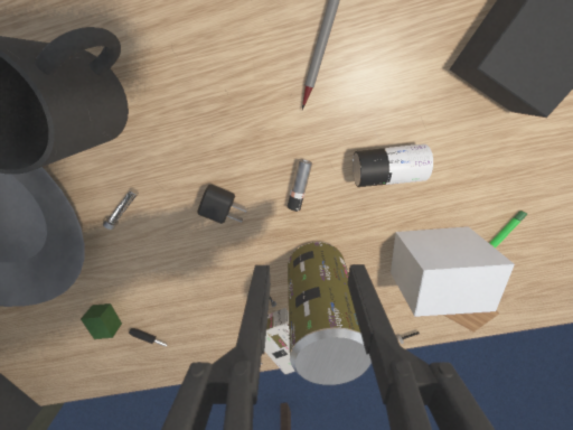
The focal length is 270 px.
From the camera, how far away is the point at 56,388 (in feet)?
1.381

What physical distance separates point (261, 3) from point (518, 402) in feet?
7.970

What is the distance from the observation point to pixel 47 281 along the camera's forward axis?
301 mm

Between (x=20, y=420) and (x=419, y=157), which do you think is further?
(x=20, y=420)

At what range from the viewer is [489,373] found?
149.8 centimetres

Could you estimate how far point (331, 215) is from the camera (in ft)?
0.931

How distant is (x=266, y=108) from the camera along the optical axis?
23.3cm

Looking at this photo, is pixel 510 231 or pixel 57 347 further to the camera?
pixel 57 347

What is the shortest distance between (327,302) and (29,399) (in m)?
0.558

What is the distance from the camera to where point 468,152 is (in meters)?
0.254

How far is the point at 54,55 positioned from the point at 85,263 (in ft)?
0.788

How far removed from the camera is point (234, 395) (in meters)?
0.085

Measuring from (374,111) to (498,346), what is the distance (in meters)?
1.733

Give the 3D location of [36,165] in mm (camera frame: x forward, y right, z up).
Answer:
(167, -157, 31)

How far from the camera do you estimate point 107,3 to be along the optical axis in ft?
0.652

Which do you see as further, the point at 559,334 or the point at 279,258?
the point at 559,334

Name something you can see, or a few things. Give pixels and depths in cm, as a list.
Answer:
- mug [64, 94]: 16.4 cm
- bolt [120, 209]: 26.7 cm
- plug [218, 204]: 25.2 cm
- battery [299, 185]: 25.2 cm
- pen [320, 48]: 20.6 cm
- box [449, 271]: 23.5 cm

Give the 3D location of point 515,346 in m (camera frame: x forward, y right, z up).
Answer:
(1.392, 1.197, -0.688)
